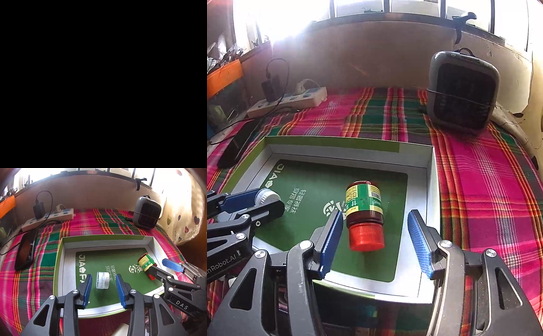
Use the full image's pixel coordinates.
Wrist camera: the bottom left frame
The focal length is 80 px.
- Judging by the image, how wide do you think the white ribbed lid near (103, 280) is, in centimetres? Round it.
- Something like 2 centimetres.
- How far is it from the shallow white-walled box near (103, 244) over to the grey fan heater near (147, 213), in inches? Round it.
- 9 inches
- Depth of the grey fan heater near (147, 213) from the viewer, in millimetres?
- Estimated at 242 millimetres.
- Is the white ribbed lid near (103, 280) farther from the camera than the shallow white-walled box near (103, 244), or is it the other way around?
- the shallow white-walled box
